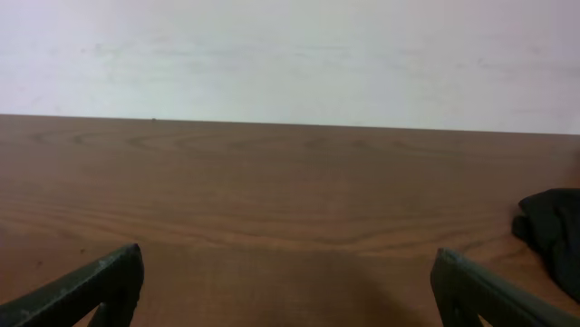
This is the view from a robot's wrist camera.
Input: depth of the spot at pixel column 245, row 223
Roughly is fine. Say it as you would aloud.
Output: fourteen inches
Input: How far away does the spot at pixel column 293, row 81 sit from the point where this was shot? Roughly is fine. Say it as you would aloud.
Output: twenty-three inches
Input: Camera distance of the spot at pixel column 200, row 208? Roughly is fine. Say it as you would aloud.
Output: fifteen inches
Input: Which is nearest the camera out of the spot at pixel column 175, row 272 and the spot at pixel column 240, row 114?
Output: the spot at pixel column 175, row 272
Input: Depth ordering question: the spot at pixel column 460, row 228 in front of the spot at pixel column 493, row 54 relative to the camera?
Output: yep
